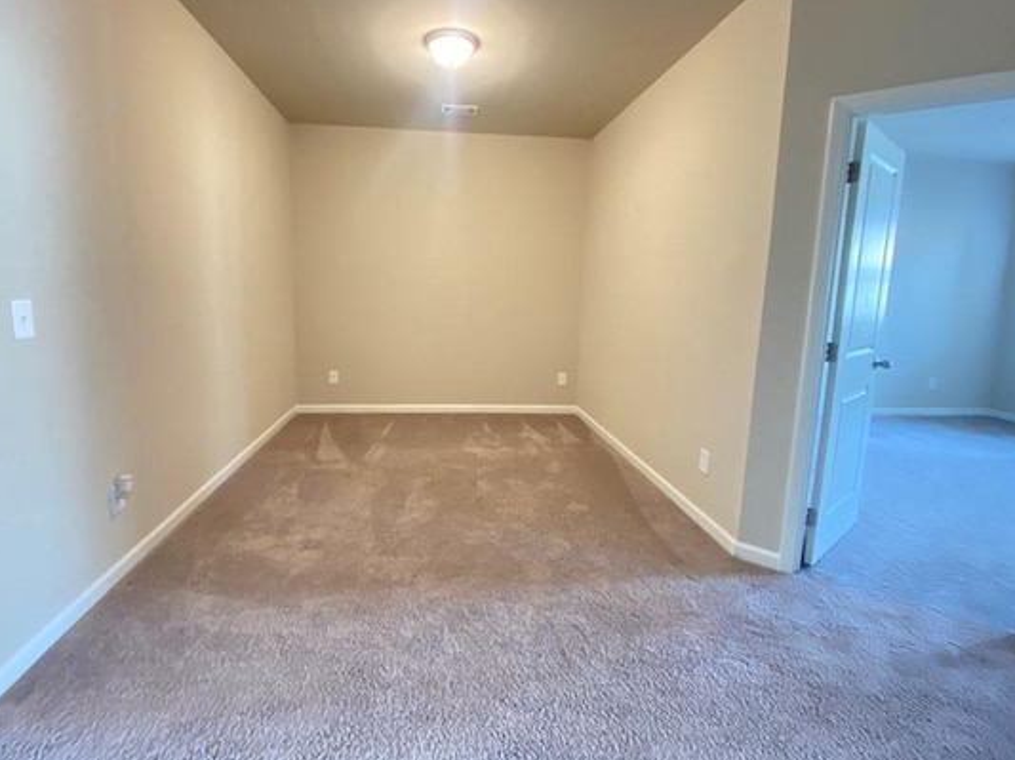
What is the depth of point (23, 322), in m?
1.56
